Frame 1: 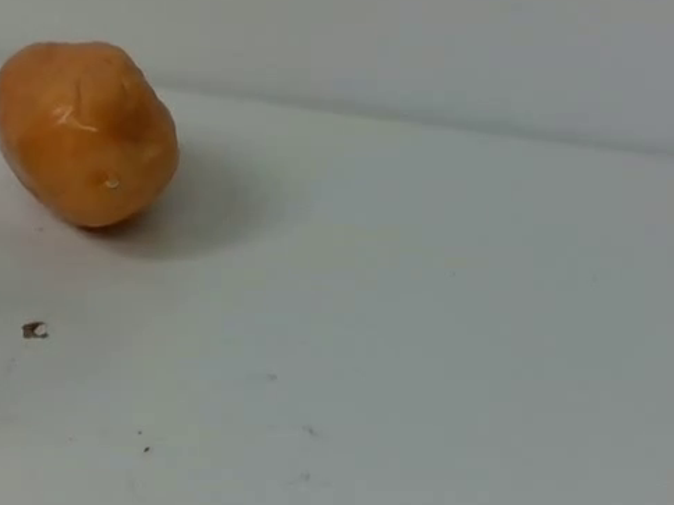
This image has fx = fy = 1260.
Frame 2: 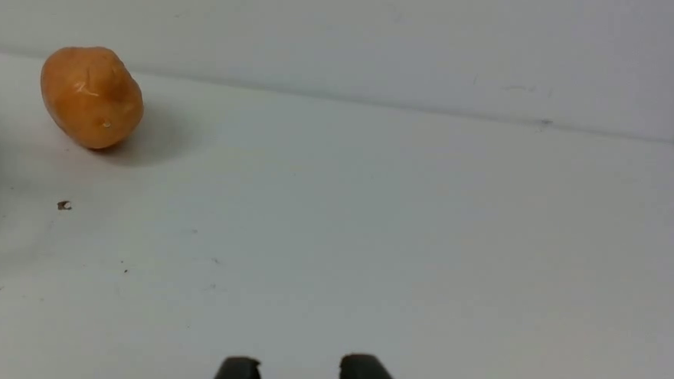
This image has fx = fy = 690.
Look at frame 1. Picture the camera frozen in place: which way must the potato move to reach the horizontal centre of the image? right
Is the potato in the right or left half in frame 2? left
